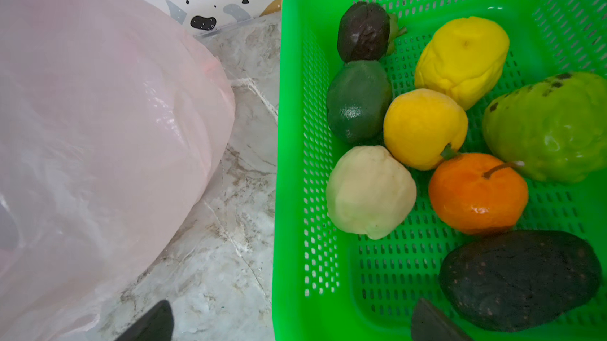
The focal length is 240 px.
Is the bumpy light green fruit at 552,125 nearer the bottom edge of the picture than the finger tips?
nope

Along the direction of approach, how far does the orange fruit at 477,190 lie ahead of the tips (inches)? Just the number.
3.4

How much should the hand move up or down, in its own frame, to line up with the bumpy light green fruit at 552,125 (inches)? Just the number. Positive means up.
1.7

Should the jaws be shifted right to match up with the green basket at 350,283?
yep

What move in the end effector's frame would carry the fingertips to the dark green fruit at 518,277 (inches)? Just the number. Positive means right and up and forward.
5.4, -1.2, 1.6

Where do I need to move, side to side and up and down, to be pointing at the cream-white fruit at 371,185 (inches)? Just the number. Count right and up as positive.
2.3, 0.1

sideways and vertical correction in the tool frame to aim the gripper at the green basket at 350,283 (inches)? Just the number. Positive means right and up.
2.1, -3.6

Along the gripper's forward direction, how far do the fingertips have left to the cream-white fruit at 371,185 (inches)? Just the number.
3.6

